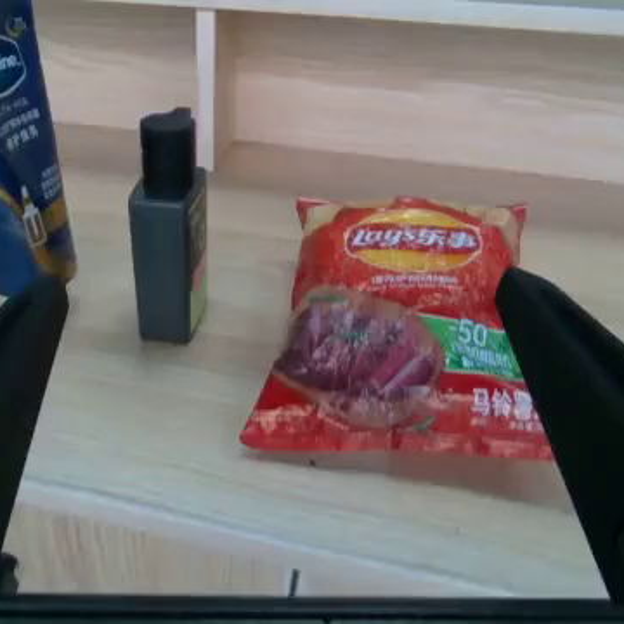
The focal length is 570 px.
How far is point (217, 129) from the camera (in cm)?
59.9
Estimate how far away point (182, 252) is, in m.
0.32
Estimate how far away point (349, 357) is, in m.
0.28
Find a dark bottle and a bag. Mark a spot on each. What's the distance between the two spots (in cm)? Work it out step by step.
Dark bottle: pixel (167, 201), depth ≈ 30.9 cm
Bag: pixel (394, 378), depth ≈ 27.4 cm
Offset in the image plane ≈ 14.7 cm
Depth offset = 30.9 - 27.4 = 3.5 cm
Distance = √(offset in the image plane² + depth offset²) = √(14.7² + 3.5²) = 15.1 cm
